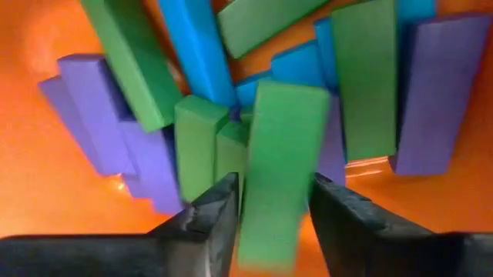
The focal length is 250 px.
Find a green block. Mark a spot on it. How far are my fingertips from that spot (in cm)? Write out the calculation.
Where the fingertips would meet: pixel (275, 181), depth: about 10.9 cm
Green block: pixel (281, 154), depth: about 9.4 cm
Ahead = object depth - fingertip depth = 9.4 - 10.9 = -1.5 cm
Right of the fingertips: about 0.1 cm
Down from the fingertips: about -1.3 cm
Straight-line distance = sqrt(ahead^2 + right^2 + down^2) = sqrt((-1.5)^2 + 0.1^2 + (-1.3)^2) = 2.0 cm
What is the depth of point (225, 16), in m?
0.119
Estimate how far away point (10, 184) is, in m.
0.166
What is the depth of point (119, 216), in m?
0.195
